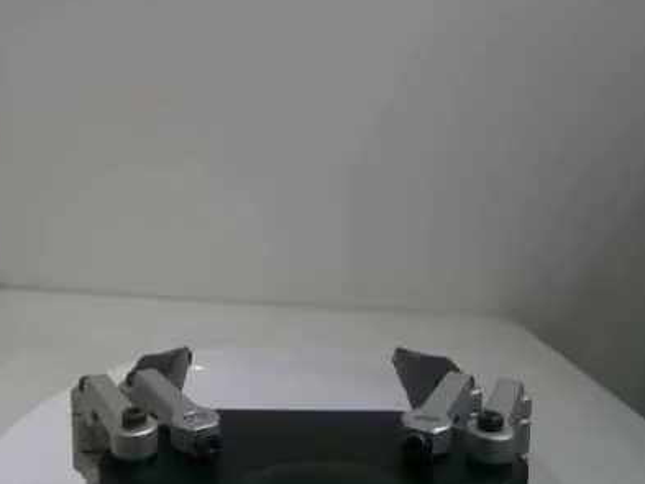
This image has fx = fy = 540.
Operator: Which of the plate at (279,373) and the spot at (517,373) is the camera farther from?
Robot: The spot at (517,373) is further.
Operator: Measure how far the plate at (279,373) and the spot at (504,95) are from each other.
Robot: It comes to 40.1 centimetres.
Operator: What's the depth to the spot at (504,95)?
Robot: Maybe 61.4 centimetres.
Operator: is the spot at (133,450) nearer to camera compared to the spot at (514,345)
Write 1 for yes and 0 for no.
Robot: 1
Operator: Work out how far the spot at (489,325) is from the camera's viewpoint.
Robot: Roughly 63.8 centimetres.
